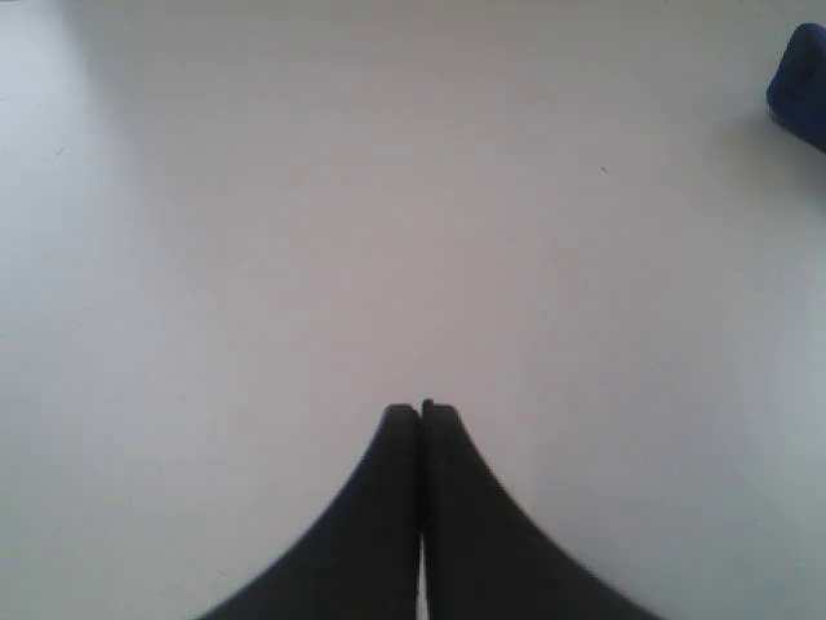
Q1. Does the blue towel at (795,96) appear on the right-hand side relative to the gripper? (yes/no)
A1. Yes

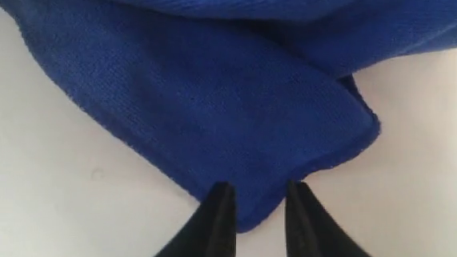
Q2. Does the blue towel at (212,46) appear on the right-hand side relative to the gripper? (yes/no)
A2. No

